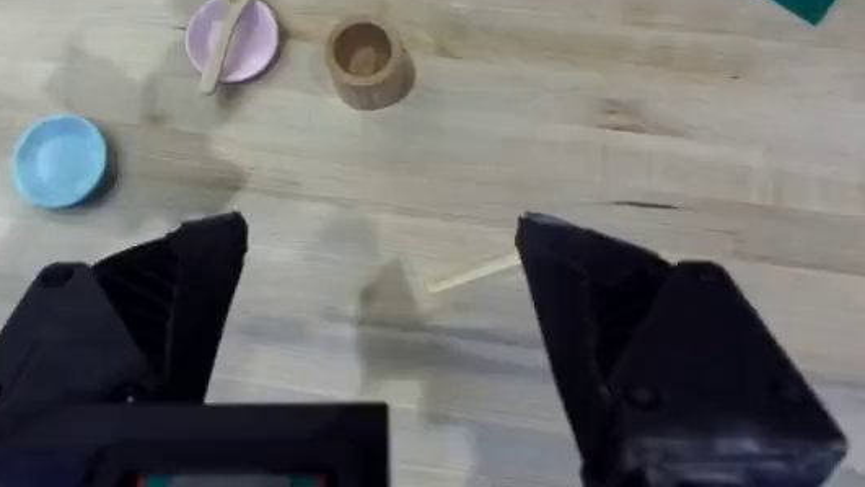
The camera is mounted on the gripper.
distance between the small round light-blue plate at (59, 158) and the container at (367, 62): 270 mm
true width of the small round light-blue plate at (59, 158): 79 mm
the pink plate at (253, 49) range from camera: 503 mm
